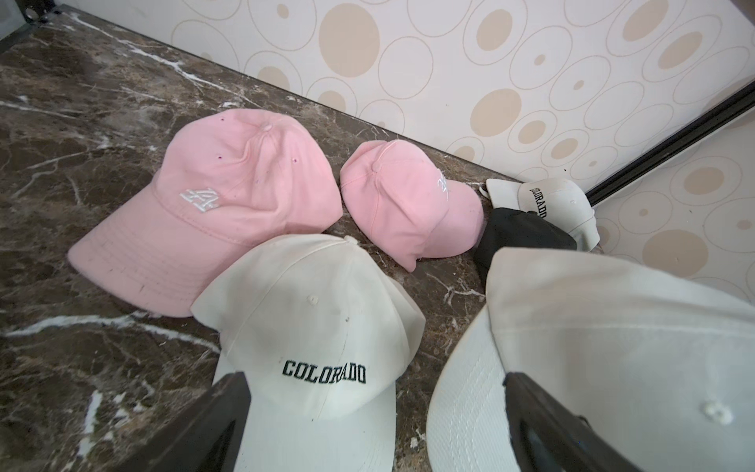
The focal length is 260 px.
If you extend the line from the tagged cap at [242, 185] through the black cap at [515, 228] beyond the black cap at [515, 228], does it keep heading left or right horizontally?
right
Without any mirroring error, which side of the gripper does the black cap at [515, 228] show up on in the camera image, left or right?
right
